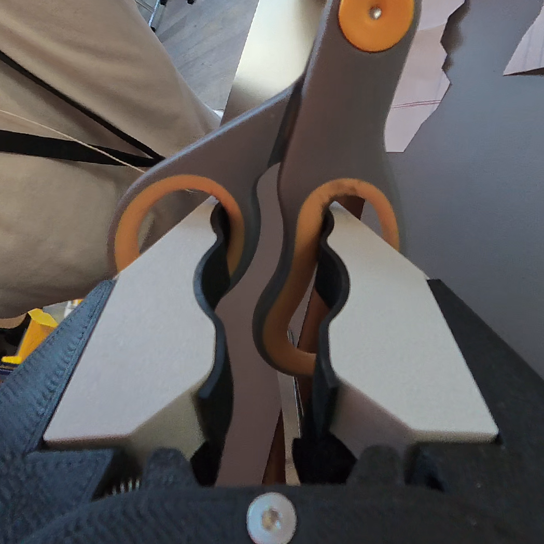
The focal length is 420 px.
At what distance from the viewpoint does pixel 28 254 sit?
33.1 centimetres

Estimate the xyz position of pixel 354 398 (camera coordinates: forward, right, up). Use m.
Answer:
(0.071, 0.014, -0.020)

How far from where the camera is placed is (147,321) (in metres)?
0.085

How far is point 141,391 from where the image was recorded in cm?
7.3

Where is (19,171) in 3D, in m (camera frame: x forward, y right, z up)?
(0.311, -0.189, 0.077)

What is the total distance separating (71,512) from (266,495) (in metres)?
0.024

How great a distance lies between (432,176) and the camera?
0.598 feet

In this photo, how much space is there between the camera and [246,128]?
0.347ft

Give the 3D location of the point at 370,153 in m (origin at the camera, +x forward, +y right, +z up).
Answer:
(0.105, 0.025, 0.031)

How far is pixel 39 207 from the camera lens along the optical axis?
1.066 feet

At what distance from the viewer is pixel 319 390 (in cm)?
8.1

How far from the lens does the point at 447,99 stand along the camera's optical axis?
18.6 cm

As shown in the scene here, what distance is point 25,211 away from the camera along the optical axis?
318mm
